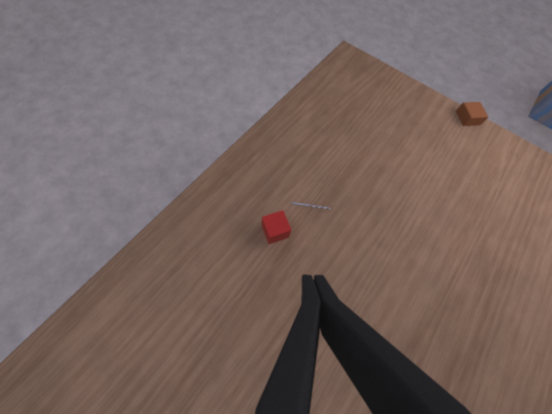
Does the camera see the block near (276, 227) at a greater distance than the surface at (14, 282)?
No.

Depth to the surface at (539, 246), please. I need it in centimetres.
46.7 cm.

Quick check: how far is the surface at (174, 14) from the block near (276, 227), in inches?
71.7 in.

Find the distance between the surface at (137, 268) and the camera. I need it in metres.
0.404 m.

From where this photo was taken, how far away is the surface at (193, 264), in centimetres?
41.2 cm.

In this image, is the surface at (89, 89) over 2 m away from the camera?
No.

